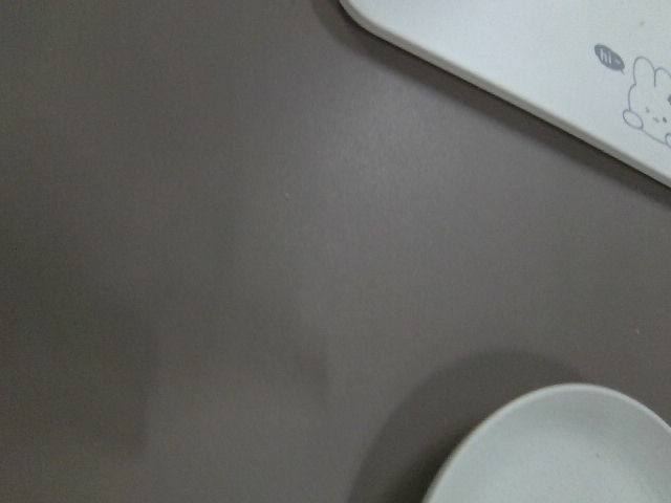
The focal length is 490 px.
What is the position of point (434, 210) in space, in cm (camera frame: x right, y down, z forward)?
(5.1, -2.3, 25.2)

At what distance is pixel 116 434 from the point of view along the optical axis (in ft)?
0.578

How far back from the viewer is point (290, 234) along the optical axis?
0.219 metres

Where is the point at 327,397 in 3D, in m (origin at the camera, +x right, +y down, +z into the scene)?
(-0.004, 0.062, 0.210)

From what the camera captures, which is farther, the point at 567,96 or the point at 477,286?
the point at 567,96

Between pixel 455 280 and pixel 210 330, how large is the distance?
0.125 metres

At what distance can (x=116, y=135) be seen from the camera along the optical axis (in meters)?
0.196

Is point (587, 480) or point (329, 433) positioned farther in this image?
point (587, 480)

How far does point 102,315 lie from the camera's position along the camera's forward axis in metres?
0.182

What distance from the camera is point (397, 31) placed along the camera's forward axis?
254 mm

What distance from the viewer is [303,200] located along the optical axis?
225 millimetres

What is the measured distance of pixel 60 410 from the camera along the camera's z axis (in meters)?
0.171

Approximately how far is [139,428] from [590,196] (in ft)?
0.889

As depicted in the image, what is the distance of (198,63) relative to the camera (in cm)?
21.6

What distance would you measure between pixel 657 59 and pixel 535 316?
0.212 metres

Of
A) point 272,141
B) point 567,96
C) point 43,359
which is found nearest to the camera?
point 43,359

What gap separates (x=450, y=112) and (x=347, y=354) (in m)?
0.142

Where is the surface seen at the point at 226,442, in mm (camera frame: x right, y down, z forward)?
(-43, 74, 191)

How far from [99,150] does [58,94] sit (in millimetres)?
26

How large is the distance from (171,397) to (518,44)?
0.264m

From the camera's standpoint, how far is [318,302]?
21.8 centimetres

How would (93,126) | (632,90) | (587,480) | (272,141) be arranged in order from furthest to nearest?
(632,90)
(587,480)
(272,141)
(93,126)

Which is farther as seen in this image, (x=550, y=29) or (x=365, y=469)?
(x=550, y=29)
